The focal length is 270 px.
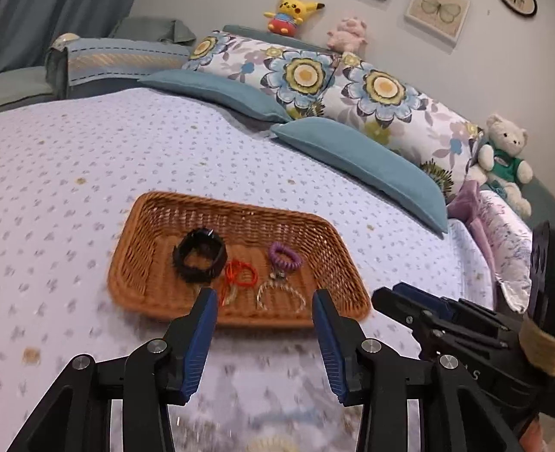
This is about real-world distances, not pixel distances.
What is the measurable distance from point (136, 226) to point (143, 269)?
0.163ft

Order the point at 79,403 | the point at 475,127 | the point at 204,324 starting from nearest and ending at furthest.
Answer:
the point at 79,403, the point at 204,324, the point at 475,127

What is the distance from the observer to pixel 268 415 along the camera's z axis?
208mm

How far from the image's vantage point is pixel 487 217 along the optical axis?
0.683 meters

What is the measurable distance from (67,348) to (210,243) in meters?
0.203

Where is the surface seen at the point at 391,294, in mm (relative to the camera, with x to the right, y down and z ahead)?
(83, 49, 177)

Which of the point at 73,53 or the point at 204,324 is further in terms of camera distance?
the point at 73,53

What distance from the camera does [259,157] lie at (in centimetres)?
70.6

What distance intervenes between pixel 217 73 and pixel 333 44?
547 mm

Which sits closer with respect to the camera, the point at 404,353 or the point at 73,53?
the point at 404,353

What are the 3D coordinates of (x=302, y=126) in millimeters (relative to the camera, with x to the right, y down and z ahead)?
(81, -318, 811)

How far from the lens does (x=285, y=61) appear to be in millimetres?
947

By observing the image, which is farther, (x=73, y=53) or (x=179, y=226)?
(x=73, y=53)

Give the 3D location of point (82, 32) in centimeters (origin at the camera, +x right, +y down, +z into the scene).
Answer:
(-148.8, -151.0, 121.7)

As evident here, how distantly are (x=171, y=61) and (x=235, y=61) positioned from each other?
349mm

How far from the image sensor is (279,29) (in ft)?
3.490

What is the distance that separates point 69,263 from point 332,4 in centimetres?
148.2

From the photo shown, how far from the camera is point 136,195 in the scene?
40.2 centimetres

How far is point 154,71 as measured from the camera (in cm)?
97.8

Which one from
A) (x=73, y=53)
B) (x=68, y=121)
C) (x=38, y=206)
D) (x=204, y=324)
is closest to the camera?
(x=204, y=324)

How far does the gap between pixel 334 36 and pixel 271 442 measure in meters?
1.368

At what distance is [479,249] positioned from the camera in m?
0.589

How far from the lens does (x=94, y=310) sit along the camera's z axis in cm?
22.1
